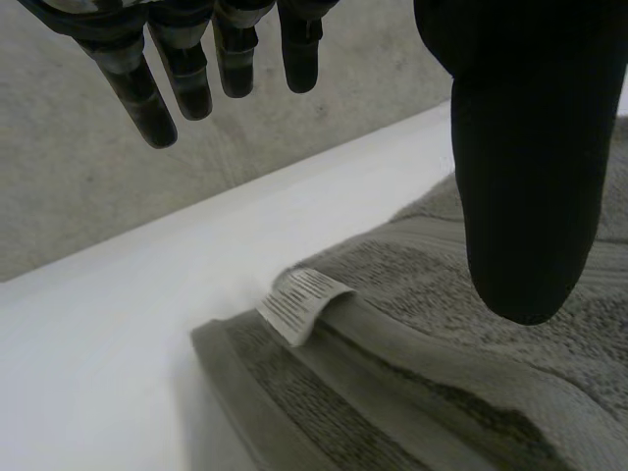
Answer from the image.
Can you tell how far the spot at (77,234) is from the camera in m? Format: JSON
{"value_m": 0.610}

Estimate the camera's range to the spot at (336,68). Answer in m. Format: JSON
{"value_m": 0.731}

Compared with the spot at (82,300), is the spot at (13,250) farther from the camera? Format: JSON
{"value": true}

Is the spot at (56,251) farther from the camera than the spot at (257,166)? Format: JSON
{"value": false}

How far is the spot at (18,298) from me, looking through this camera in m? Format: JSON
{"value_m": 0.476}

Please give distance of the spot at (82,300) from the spot at (56,251). Answer in m. Format: JSON
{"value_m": 0.270}

